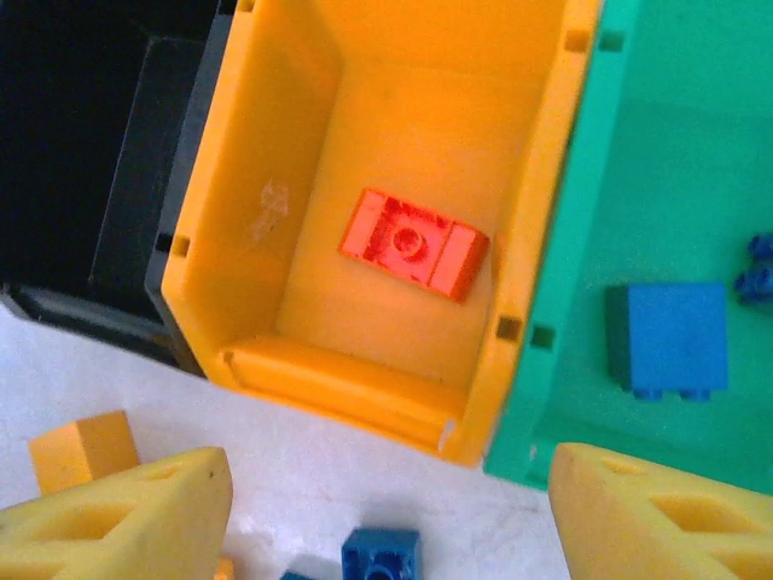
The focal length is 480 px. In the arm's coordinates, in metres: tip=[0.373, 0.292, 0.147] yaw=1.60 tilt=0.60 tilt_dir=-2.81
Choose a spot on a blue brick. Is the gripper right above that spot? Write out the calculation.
Blue brick: pixel (668, 336)
Spot straight below the gripper: (435, 411)
Error right in the image ≈ 0.084 m
Error up in the image ≈ 0.026 m
Image right, in the arm's axes = (cos(yaw), sin(yaw)) = (cos(1.60), sin(1.60)) = (-0.029, 1.000)
Image up, in the arm's axes = (-sin(yaw), cos(yaw)) = (-1.000, -0.029)
Move = error right × image right + error up × image up = 0.084 × (-0.029, 1.000) + 0.026 × (-1.000, -0.029) = (-0.028, 0.083) m
Goal = tip + move = (0.373, 0.292) + (-0.028, 0.083) = (0.345, 0.375) m
Length of the move = √((-0.028)² + 0.083²) = 0.088 m
Lined up (within 0.02 m)? 0.088 ≥ 0.02, so no
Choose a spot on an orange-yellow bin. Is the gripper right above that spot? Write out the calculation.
Orange-yellow bin: pixel (254, 242)
Spot straight below the gripper: (435, 411)
Error right in the image ≈ -0.073 m
Error up in the image ≈ 0.068 m
Image right, in the arm's axes = (cos(yaw), sin(yaw)) = (cos(1.60), sin(1.60)) = (-0.029, 1.000)
Image up, in the arm's axes = (-sin(yaw), cos(yaw)) = (-1.000, -0.029)
Move = error right × image right + error up × image up = -0.073 × (-0.029, 1.000) + 0.068 × (-1.000, -0.029) = (-0.066, -0.075) m
Goal = tip + move = (0.373, 0.292) + (-0.066, -0.075) = (0.307, 0.217) m
Length of the move = √((-0.066)² + (-0.075)²) = 0.100 m
Lined up (within 0.02 m)? 0.100 ≥ 0.02, so no
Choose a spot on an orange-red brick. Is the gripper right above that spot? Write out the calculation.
Orange-red brick: pixel (413, 243)
Spot straight below the gripper: (435, 411)
Error right in the image ≈ -0.010 m
Error up in the image ≈ 0.068 m
Image right, in the arm's axes = (cos(yaw), sin(yaw)) = (cos(1.60), sin(1.60)) = (-0.029, 1.000)
Image up, in the arm's axes = (-sin(yaw), cos(yaw)) = (-1.000, -0.029)
Move = error right × image right + error up × image up = -0.010 × (-0.029, 1.000) + 0.068 × (-1.000, -0.029) = (-0.068, -0.012) m
Goal = tip + move = (0.373, 0.292) + (-0.068, -0.012) = (0.305, 0.280) m
Length of the move = √((-0.068)² + (-0.012)²) = 0.069 m
Lined up (within 0.02 m)? 0.069 ≥ 0.02, so no
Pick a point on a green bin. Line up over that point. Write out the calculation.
Green bin: pixel (628, 157)
Spot straight below the gripper: (435, 411)
Error right in the image ≈ 0.083 m
Error up in the image ≈ 0.105 m
Image right, in the arm's axes = (cos(yaw), sin(yaw)) = (cos(1.60), sin(1.60)) = (-0.029, 1.000)
Image up, in the arm's axes = (-sin(yaw), cos(yaw)) = (-1.000, -0.029)
Move = error right × image right + error up × image up = 0.083 × (-0.029, 1.000) + 0.105 × (-1.000, -0.029) = (-0.107, 0.080) m
Goal = tip + move = (0.373, 0.292) + (-0.107, 0.080) = (0.266, 0.372) m
Length of the move = √((-0.107)² + 0.080²) = 0.134 m
Lined up already (within 0.02 m)? 0.134 ≥ 0.02, so no
